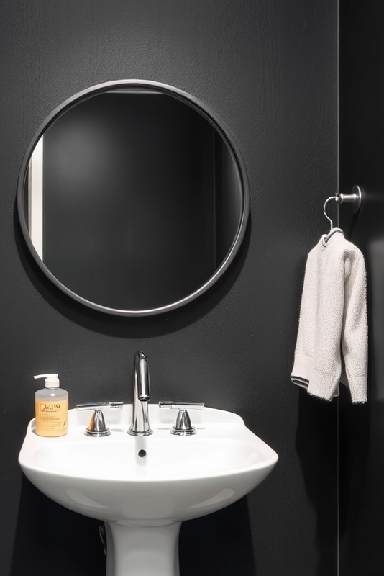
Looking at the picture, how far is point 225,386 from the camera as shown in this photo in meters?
2.03

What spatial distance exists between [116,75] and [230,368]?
82 centimetres

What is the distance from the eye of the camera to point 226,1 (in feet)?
6.72

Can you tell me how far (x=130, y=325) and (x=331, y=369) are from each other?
525 millimetres

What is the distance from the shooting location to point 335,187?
2.09 metres

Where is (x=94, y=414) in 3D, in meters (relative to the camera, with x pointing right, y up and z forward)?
(-0.24, -0.31, 1.86)

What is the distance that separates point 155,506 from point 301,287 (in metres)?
0.80

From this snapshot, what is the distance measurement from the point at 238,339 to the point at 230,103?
621mm

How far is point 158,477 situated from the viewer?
1.45 metres

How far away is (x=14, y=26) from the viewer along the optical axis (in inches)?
77.6

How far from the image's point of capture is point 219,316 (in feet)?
6.65

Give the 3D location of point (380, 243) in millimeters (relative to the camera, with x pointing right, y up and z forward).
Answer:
(430, 100, 1791)

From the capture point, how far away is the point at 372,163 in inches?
72.6

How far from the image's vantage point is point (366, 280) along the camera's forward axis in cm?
186

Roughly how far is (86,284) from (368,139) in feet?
2.56

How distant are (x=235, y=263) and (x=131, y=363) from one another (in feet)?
1.25

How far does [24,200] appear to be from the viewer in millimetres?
1946

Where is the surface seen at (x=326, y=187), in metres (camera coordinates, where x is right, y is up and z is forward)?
(0.36, 0.27, 2.08)
